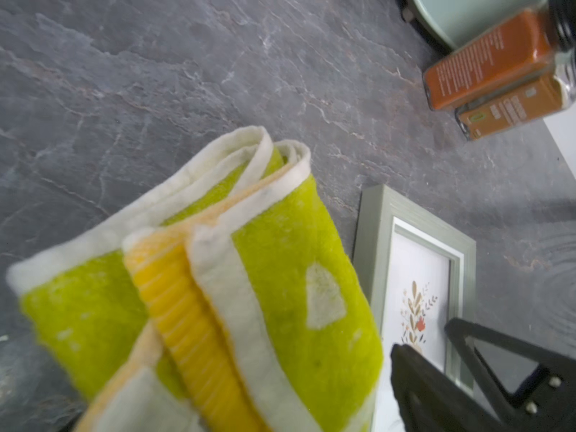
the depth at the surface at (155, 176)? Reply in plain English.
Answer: Along the camera's viewing axis, the surface at (155, 176) is 11.9 centimeters out.
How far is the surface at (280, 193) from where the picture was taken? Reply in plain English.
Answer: The surface at (280, 193) is at a depth of 10.3 centimeters.
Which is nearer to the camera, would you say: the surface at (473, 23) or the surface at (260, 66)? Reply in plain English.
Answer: Between the surface at (473, 23) and the surface at (260, 66), the one that comes first in depth is the surface at (260, 66).
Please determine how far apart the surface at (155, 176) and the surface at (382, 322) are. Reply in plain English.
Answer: The real-world distance between the surface at (155, 176) and the surface at (382, 322) is approximately 16.4 centimeters.
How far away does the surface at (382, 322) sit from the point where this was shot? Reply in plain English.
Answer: The distance between the camera and the surface at (382, 322) comes out to 16.7 centimeters.
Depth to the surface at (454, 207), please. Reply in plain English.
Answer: The surface at (454, 207) sits 26.6 centimeters from the camera.
